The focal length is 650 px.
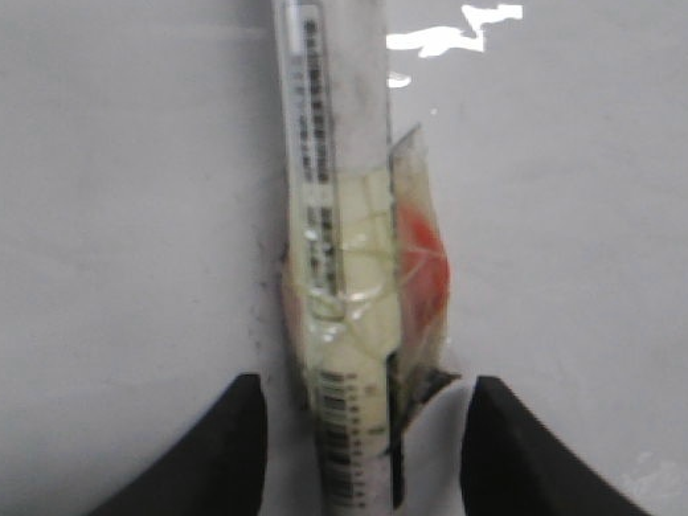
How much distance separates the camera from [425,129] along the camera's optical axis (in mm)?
114

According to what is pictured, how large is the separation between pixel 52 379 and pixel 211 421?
39 millimetres

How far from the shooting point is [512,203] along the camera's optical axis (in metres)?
0.120

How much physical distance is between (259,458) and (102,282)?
4.0 centimetres

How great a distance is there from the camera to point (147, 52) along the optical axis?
0.104 m

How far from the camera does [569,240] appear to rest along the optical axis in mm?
124

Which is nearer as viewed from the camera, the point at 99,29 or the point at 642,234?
the point at 99,29

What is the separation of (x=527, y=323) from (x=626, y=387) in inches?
1.09

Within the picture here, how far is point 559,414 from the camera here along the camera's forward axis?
0.135 meters

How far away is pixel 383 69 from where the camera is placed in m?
0.083

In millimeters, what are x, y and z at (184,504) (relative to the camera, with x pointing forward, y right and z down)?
(74, -18, 27)

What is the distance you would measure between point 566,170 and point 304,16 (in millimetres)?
63

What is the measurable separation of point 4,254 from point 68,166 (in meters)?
0.018

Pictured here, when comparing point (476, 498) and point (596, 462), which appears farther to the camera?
point (596, 462)

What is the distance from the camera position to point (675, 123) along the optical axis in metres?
0.120

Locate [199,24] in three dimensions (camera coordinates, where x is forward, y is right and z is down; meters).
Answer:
(0.104, -0.023, -0.037)

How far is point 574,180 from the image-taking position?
4.75 inches

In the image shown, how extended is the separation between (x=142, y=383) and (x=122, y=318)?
0.041 ft

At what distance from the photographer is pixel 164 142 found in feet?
0.354

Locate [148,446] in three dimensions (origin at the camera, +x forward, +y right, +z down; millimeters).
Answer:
(122, -35, 34)
